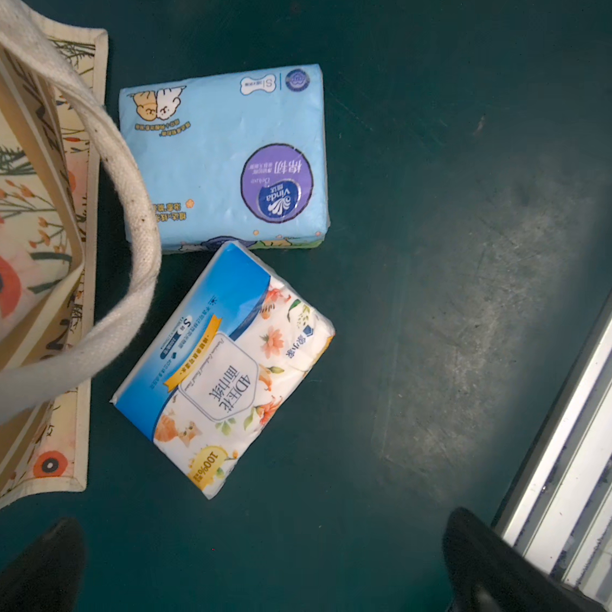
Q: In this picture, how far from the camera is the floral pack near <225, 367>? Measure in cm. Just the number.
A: 21.9
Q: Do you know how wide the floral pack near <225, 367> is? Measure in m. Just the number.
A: 0.083
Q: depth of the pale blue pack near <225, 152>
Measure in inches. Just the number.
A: 9.2
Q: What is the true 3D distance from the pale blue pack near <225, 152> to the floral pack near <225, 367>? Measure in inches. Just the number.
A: 5.0
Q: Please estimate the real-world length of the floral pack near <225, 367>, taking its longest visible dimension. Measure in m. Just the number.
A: 0.124
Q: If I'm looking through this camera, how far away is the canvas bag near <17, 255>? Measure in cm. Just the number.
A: 14.4
